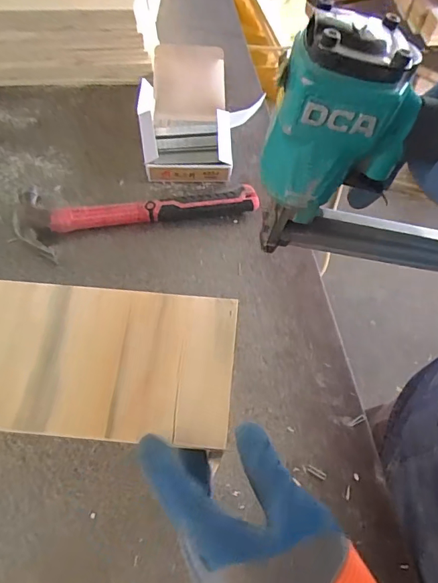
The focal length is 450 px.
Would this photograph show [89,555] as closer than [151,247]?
Yes

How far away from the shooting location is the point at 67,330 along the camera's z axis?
1.107 feet

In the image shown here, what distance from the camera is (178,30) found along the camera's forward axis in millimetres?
888

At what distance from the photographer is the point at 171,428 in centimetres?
30.7

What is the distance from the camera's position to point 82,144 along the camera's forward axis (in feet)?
2.34

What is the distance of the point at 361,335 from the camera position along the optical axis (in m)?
1.38

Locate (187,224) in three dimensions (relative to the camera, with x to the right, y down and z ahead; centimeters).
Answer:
(-4.4, -9.4, 62.8)

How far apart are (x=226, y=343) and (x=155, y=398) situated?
0.07 m

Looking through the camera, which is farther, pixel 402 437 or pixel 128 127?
pixel 128 127

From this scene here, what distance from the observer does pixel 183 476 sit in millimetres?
275

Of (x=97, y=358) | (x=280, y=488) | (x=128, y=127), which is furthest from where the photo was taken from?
(x=128, y=127)

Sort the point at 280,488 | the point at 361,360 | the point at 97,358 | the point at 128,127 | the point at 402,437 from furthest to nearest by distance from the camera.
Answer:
the point at 361,360
the point at 128,127
the point at 402,437
the point at 97,358
the point at 280,488

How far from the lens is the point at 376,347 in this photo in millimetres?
1371

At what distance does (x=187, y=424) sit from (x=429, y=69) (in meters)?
2.05

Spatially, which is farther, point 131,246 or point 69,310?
point 131,246

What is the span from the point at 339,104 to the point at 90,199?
1.608ft

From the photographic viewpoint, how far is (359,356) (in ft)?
4.49

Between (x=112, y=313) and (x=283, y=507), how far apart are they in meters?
0.18

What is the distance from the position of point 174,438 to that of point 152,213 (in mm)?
380

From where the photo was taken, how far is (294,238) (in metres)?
0.32

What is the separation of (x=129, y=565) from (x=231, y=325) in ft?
0.89

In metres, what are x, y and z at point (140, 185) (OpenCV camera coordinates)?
(-0.116, -0.158, 0.664)

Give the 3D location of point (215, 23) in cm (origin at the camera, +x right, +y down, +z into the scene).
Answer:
(-0.6, -53.7, 89.0)
